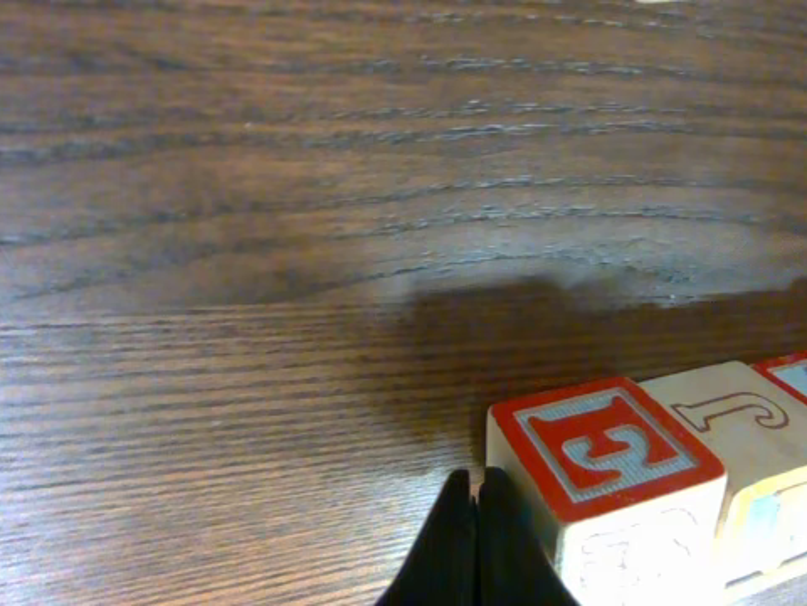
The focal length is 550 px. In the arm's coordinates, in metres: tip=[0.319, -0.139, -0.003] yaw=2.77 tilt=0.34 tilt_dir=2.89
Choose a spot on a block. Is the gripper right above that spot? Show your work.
Block: pixel (612, 472)
Going straight down, the gripper lands at: (461, 463)
Gap right in the picture ≈ 0.018 m
Gap up in the picture ≈ 0.012 m
Picture right, in the arm's axes = (cos(yaw), sin(yaw)) = (cos(2.77), sin(2.77)) = (-0.932, 0.363)
Picture up, in the arm's axes = (-sin(yaw), cos(yaw)) = (-0.363, -0.932)
Move = gap right * picture right + gap up * picture up = 0.018 * (-0.932, 0.363) + 0.012 * (-0.363, -0.932) = (-0.021, -0.005) m
Target = tip + move = (0.319, -0.139) + (-0.021, -0.005) = (0.298, -0.144) m
Length of the move = sqrt((-0.021)^2 + (-0.005)^2) = 0.022 m
Lined up (within 0.02 m)? 0.022 >= 0.02, so no
